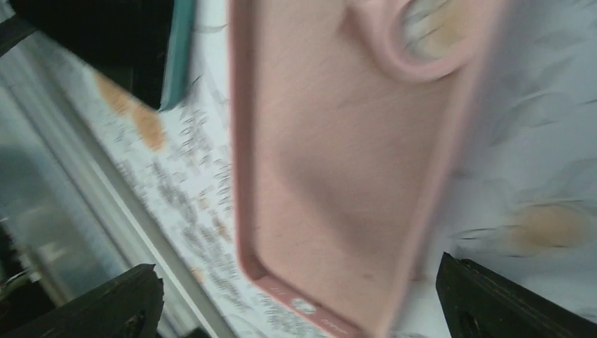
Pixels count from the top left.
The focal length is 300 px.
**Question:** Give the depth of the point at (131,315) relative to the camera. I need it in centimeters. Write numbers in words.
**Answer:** eight centimetres

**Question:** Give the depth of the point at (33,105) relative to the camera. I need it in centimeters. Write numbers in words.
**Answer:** twenty-eight centimetres

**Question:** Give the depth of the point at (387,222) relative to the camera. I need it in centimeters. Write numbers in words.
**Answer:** eleven centimetres

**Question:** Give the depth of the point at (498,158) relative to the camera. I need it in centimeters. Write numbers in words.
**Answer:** eight centimetres

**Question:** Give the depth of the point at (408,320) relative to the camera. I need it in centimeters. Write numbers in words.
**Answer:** twelve centimetres

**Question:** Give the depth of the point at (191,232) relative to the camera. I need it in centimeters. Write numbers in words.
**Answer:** nineteen centimetres

